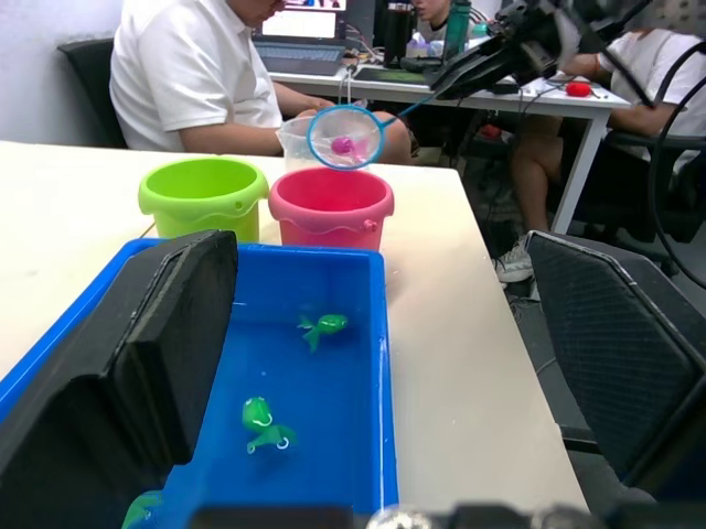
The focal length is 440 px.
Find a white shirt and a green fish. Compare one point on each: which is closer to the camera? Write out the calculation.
White shirt: pixel (188, 63), depth ≈ 83.2 cm
Green fish: pixel (332, 324), depth ≈ 34.0 cm
Compare the depths: 34.0 < 83.2
Closer to the camera: green fish
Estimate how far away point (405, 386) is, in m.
0.329
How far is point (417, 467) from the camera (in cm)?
27.3
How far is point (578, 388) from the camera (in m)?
0.080
